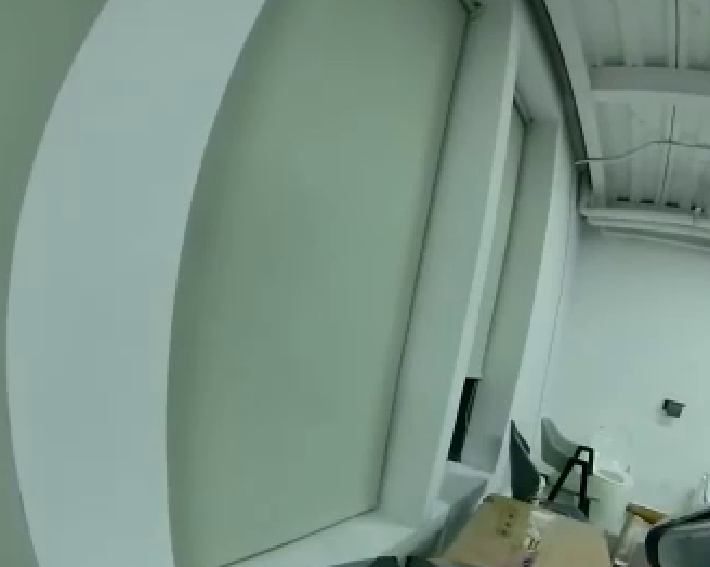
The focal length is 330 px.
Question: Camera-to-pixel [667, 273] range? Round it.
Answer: Close to 235cm.

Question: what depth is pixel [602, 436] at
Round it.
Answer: Roughly 198cm from the viewpoint.

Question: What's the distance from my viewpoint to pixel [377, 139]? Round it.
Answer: It's roughly 100cm from the lens.

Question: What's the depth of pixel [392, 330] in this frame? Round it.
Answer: Close to 111cm.

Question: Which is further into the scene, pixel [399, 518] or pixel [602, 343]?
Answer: That's pixel [602, 343].

